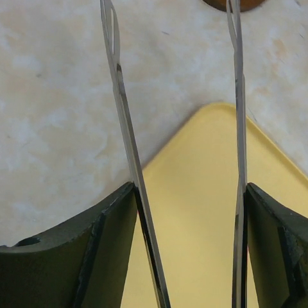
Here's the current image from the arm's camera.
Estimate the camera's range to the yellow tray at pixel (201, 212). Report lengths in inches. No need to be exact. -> 11 inches
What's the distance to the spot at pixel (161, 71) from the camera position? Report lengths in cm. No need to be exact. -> 28 centimetres
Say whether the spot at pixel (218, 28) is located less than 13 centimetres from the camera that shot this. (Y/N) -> N
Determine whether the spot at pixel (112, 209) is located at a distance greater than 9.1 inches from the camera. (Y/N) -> N
